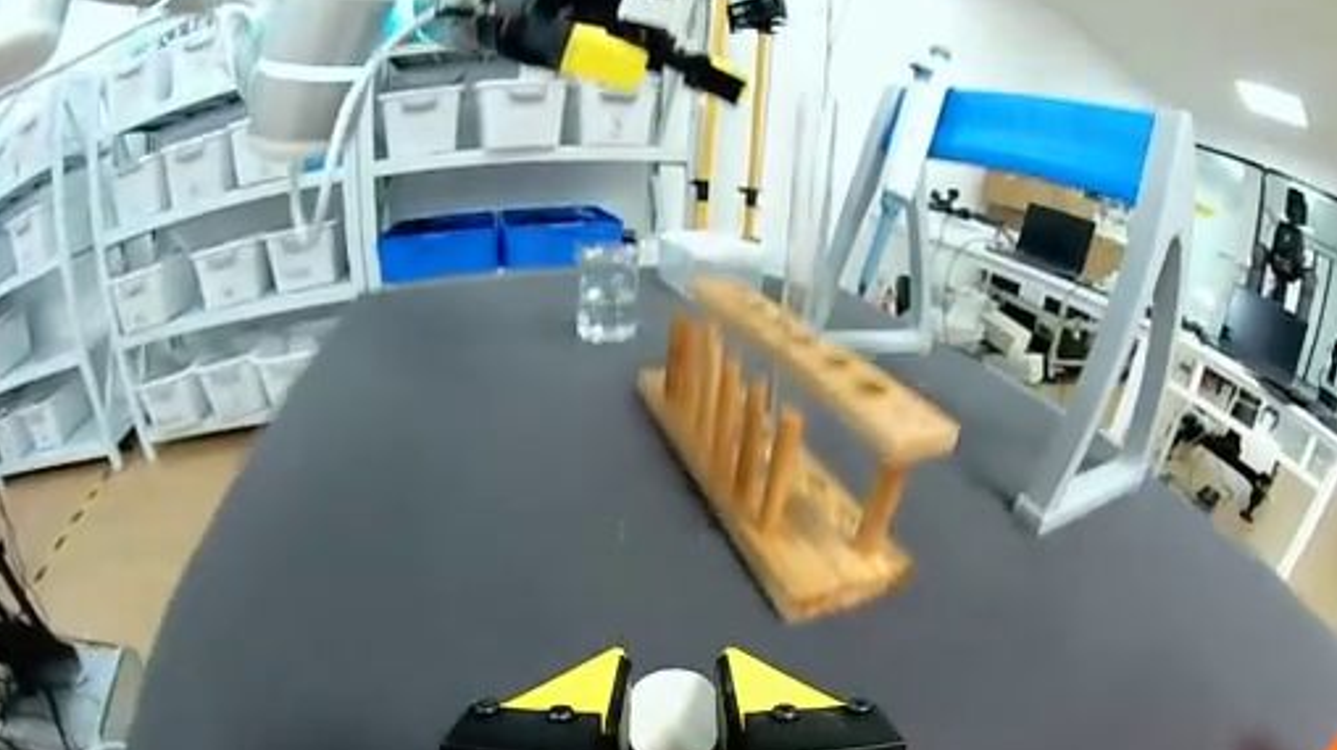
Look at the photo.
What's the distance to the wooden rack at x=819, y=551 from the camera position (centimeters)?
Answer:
Roughly 24.9 cm.
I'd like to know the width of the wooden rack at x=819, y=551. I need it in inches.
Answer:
Around 4.2 in across.
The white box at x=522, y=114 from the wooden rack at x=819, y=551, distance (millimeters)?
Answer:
Somewhere around 1753 mm.
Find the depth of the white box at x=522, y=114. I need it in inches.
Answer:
58.0 in.
